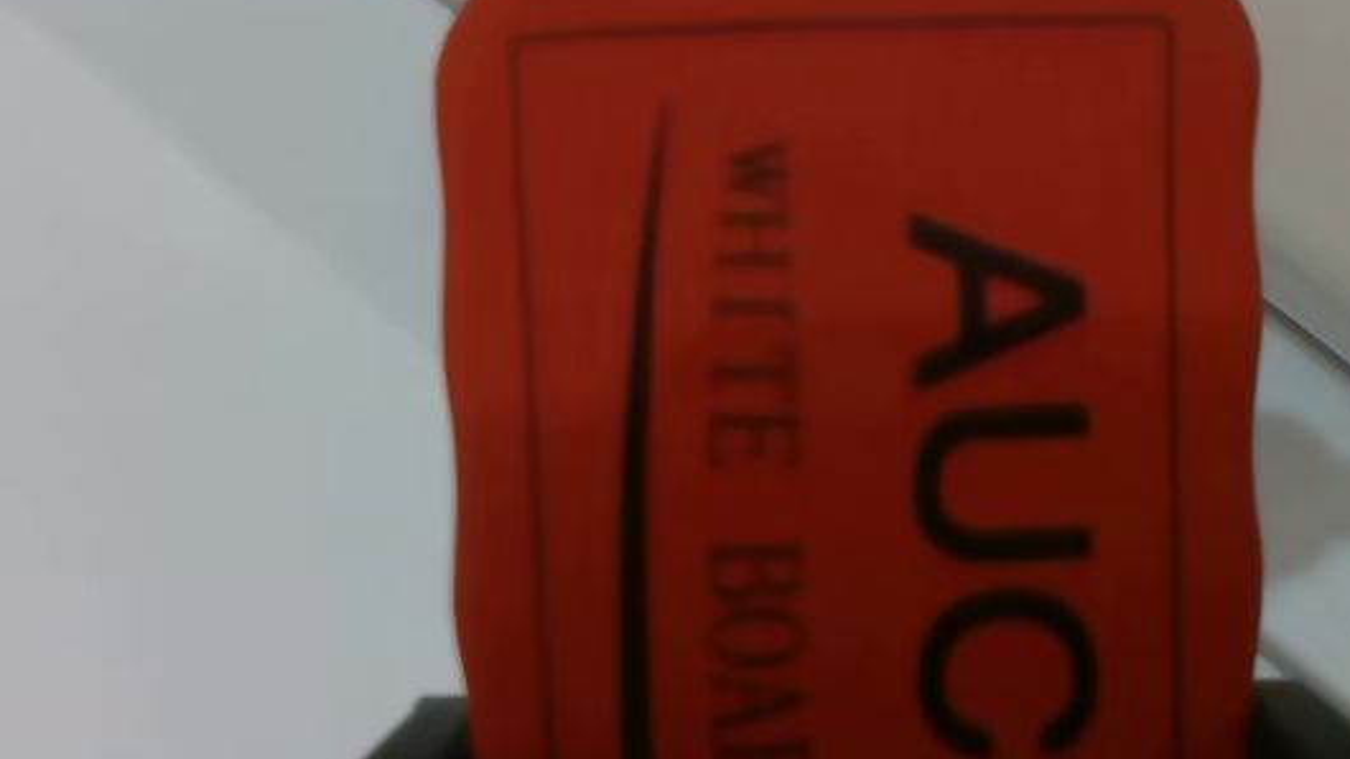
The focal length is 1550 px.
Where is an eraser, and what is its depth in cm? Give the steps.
Pixel: (852, 475)
Opposite edges: (454, 455), (1251, 455)
Size in pixels = 1251 - 454 = 797 px
Physical size: about 5.0 cm
Depth = focal length * physical size / size in pixels = 1550 * 5.0 / 797 = 9.7 cm
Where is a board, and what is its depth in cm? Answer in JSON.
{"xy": [156, 401], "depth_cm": 26.5}
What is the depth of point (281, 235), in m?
0.266
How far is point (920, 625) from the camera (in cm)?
9.9
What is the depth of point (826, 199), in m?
0.098
